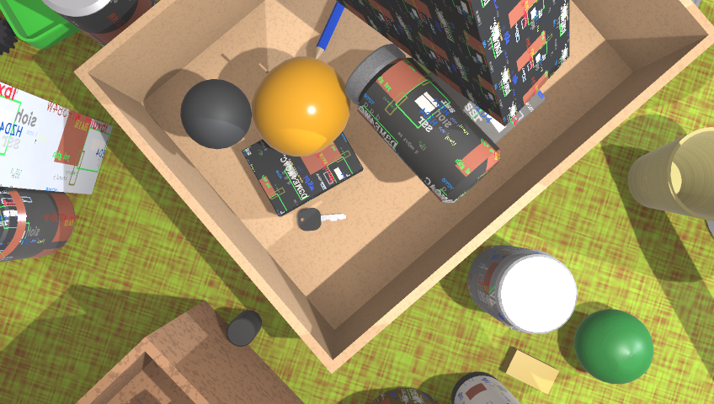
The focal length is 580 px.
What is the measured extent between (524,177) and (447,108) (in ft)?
0.399

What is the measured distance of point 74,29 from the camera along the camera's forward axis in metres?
0.551

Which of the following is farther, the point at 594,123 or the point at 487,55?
the point at 594,123

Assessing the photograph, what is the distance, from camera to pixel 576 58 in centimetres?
56.7

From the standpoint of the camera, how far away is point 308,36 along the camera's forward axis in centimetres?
56.1

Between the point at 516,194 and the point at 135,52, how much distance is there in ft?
1.070

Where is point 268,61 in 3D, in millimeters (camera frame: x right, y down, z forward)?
(-86, -136, 559)

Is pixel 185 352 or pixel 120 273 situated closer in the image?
pixel 185 352

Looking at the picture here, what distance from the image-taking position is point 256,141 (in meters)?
0.556

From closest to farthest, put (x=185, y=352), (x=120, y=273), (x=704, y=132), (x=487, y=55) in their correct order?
1. (x=487, y=55)
2. (x=185, y=352)
3. (x=704, y=132)
4. (x=120, y=273)

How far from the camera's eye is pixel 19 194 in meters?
0.463

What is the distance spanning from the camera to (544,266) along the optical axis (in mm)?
458

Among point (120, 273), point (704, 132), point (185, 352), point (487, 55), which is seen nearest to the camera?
point (487, 55)

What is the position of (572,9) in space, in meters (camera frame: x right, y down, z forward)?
(0.212, -0.189, 0.569)

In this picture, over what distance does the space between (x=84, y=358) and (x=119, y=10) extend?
0.321m

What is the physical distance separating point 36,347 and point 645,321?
1.922ft

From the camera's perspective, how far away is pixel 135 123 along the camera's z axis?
1.497 ft

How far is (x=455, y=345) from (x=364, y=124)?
23.1 cm

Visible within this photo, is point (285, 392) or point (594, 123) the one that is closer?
point (594, 123)

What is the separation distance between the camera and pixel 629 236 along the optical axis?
1.862 ft

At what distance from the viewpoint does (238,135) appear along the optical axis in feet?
1.530

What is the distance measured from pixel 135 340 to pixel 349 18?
1.218ft

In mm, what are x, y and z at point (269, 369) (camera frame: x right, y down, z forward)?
(-83, 159, 550)
